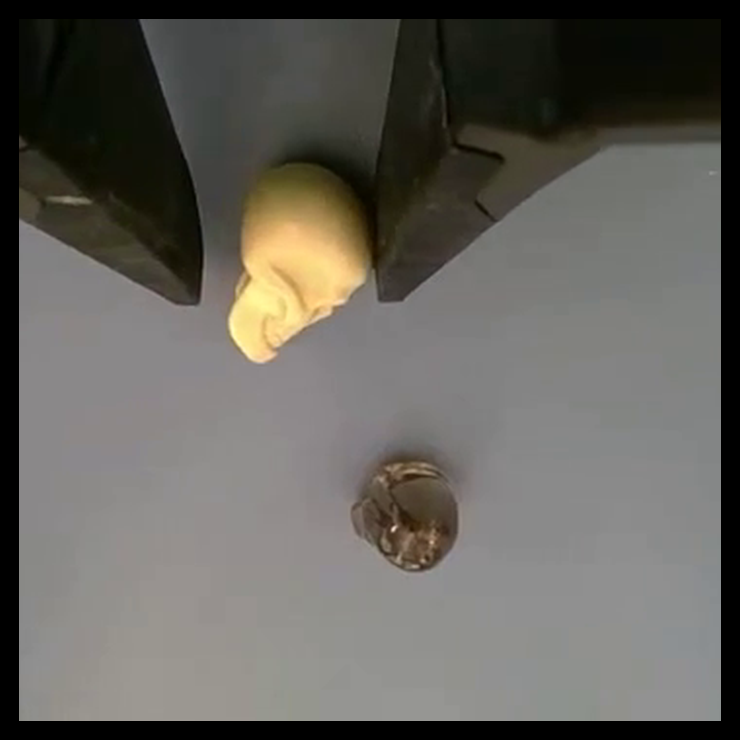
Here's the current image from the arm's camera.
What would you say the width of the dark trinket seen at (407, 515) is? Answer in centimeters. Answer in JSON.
{"value_cm": 2.0}
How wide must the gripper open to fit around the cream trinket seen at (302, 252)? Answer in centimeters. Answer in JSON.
{"value_cm": 2.0}
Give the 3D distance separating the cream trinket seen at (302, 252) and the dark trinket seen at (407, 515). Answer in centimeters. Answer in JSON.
{"value_cm": 5.5}
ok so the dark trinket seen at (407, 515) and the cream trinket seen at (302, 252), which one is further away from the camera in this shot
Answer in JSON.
{"value": "dark trinket"}
